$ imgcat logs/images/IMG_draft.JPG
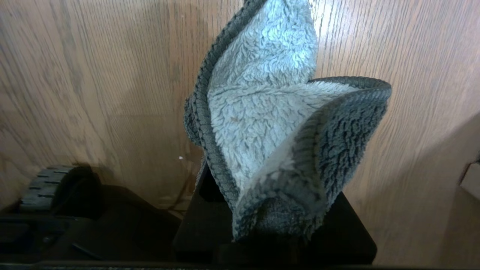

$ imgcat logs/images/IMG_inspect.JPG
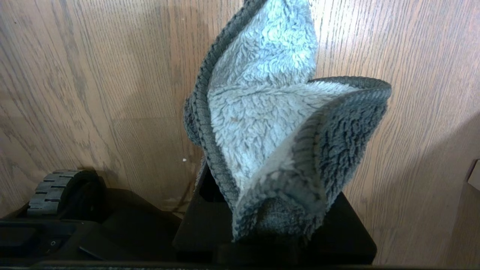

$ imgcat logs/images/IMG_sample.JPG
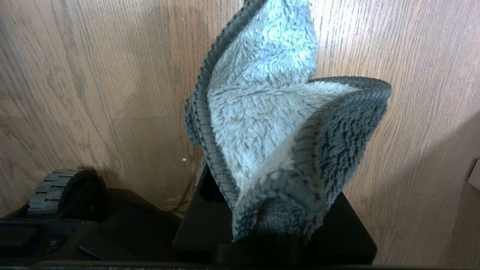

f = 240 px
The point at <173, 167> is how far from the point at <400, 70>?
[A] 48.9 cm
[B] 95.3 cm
A
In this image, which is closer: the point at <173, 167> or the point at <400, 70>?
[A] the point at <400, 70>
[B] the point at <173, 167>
A
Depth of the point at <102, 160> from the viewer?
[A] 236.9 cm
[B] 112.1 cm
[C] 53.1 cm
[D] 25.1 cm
C
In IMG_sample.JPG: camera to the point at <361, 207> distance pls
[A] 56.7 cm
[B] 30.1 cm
A
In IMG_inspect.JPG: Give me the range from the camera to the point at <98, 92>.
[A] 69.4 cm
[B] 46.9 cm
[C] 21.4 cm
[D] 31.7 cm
B
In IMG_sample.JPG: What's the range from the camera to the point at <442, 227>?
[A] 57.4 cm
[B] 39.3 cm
A
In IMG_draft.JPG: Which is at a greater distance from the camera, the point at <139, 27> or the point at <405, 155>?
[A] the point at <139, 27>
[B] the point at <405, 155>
B
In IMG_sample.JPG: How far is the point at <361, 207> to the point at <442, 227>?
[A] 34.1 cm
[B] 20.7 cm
B
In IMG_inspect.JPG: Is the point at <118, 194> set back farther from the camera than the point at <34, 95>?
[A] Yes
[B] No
A
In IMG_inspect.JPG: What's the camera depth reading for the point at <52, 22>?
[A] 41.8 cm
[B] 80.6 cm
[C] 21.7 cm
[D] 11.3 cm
A
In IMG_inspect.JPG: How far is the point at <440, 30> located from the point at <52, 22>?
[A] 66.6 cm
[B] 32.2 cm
A
